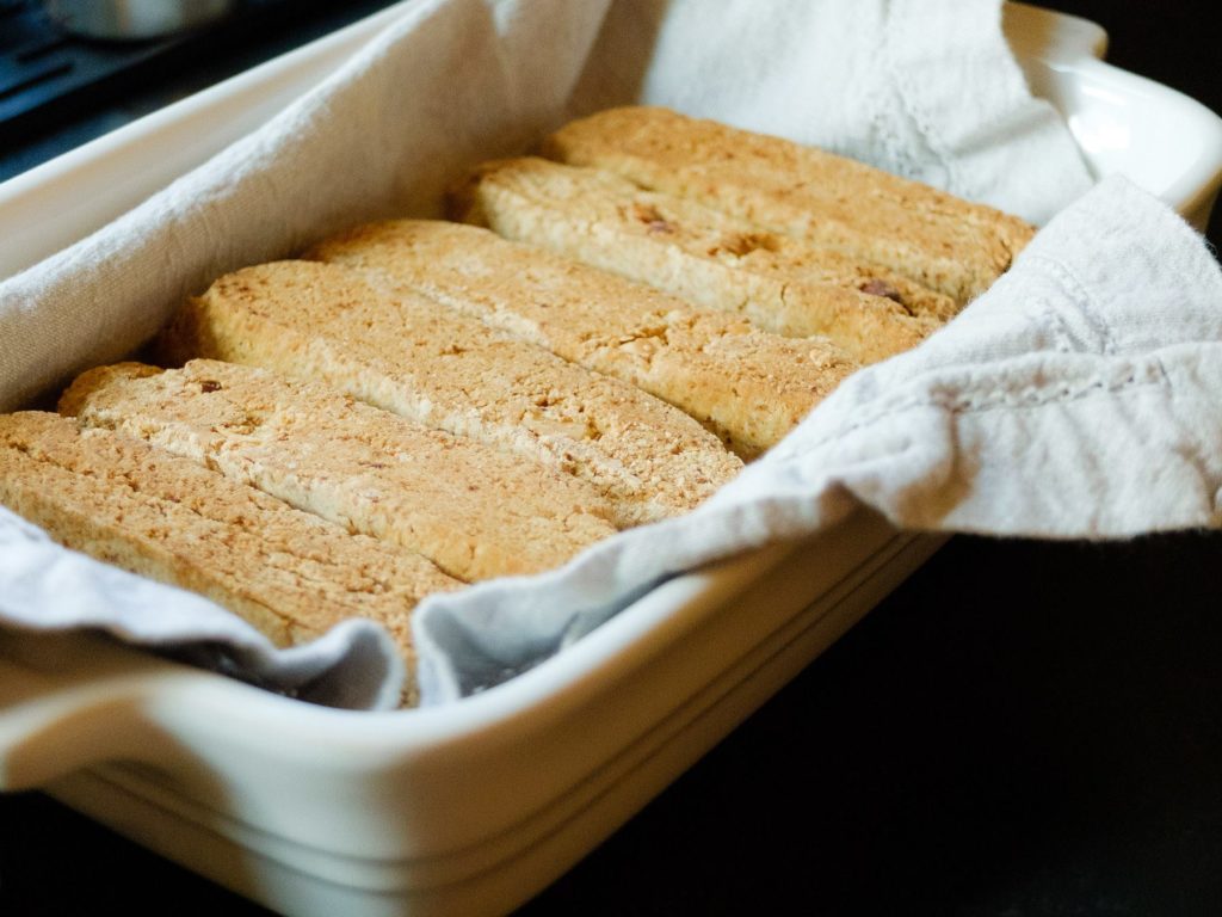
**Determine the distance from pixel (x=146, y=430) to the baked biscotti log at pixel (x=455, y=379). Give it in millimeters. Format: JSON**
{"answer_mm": 74}

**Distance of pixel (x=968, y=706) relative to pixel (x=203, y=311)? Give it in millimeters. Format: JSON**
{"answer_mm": 216}

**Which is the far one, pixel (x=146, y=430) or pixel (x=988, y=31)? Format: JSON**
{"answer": "pixel (x=988, y=31)"}

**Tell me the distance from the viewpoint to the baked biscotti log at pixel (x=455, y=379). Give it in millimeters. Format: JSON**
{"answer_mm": 569}

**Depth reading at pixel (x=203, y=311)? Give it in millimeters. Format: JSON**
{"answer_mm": 598}

